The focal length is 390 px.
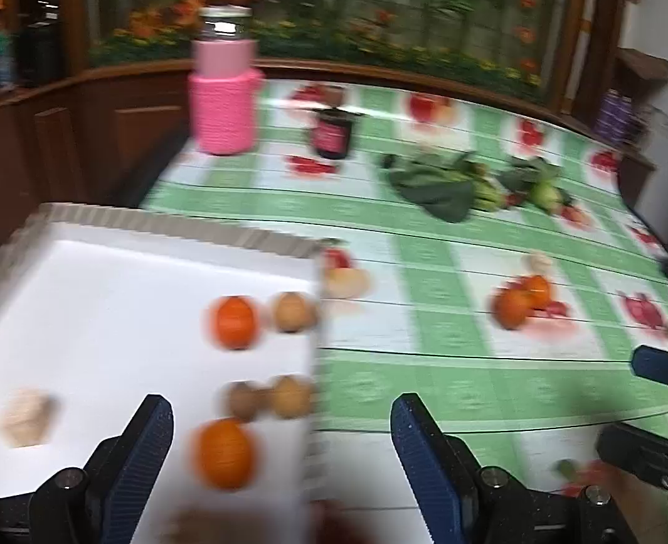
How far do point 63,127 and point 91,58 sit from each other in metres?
0.273

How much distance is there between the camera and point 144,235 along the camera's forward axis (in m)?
0.266

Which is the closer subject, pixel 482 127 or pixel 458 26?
pixel 482 127

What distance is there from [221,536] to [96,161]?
1.486m

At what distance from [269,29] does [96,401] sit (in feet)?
4.329

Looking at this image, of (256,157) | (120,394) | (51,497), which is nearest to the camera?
(51,497)

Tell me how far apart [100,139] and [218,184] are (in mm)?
1138

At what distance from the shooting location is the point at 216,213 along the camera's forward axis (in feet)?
1.163

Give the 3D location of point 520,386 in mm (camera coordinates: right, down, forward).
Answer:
(137, 78, 247)

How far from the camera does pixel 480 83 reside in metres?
1.284

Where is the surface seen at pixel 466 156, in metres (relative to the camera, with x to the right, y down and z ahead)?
(0.181, -0.156, 0.484)

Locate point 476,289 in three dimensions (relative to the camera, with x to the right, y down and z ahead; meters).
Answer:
(0.125, 0.013, 0.322)

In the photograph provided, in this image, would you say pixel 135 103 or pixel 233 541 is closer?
pixel 233 541

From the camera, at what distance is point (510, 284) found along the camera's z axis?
1.102ft

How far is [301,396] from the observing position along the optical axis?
7.54 inches

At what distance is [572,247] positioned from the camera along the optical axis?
42.0 centimetres

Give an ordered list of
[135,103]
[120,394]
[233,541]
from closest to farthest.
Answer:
[233,541] < [120,394] < [135,103]

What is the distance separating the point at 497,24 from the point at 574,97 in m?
0.527

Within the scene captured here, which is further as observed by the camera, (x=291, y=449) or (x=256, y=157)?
(x=256, y=157)

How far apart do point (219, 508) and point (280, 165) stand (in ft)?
1.260

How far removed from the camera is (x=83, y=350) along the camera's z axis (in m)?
0.198

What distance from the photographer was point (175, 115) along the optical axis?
117.4 centimetres

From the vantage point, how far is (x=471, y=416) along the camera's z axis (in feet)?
0.728
